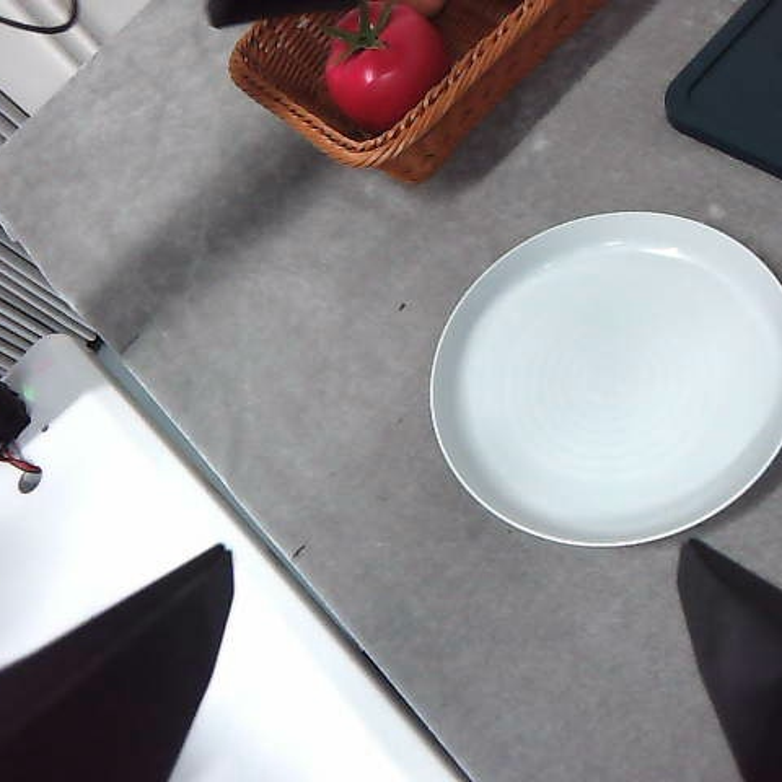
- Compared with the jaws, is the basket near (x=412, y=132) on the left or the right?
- Left.
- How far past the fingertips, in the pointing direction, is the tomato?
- Around 386mm.
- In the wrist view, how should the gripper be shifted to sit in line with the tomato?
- 42mm left, then 92mm up.
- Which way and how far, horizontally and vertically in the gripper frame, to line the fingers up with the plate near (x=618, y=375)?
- 84mm right, then 59mm down.
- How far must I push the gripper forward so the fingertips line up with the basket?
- Around 348mm.
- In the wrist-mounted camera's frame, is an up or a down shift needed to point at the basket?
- Up.
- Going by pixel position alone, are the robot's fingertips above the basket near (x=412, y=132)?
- No.
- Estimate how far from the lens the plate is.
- Around 381mm.
